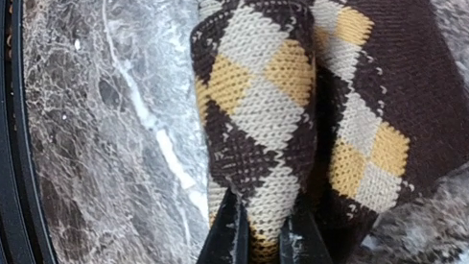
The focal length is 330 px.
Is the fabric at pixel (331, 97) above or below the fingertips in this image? above
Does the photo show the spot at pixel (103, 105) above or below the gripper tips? above
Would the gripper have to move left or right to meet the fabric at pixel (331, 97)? right
